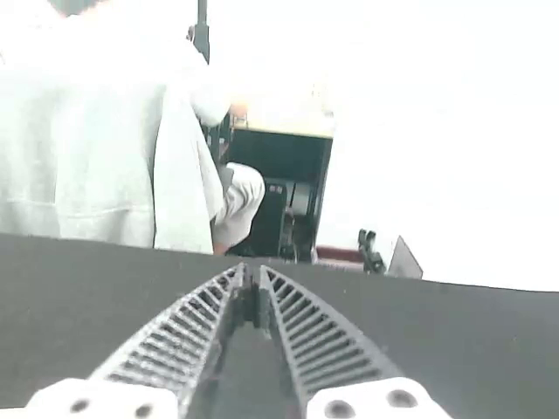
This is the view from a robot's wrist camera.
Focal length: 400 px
The distance from the camera to the spot at pixel (489, 151) is 1.77m.
Of the spot at pixel (31, 286) and the spot at pixel (269, 65), the camera is closer to the spot at pixel (31, 286).
The depth of the spot at pixel (101, 285) is 0.50m.
Comparing how far the spot at pixel (539, 123) and the spot at pixel (57, 371) are from the camera, the nearer is the spot at pixel (57, 371).
The z-distance from the camera to the spot at pixel (475, 93) is 1.76m.
Straight-line distance, the spot at pixel (101, 285) to the spot at pixel (269, 65): 1.76m.
Going straight from the spot at pixel (489, 151) to the spot at pixel (539, 123) covers 0.21m.
